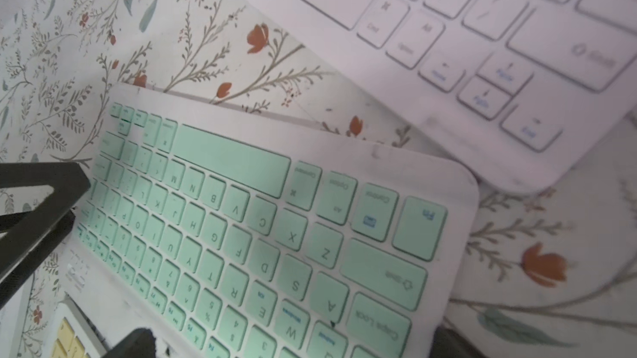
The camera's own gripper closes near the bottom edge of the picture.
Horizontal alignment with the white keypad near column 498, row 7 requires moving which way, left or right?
right
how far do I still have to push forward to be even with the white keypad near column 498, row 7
5.6cm
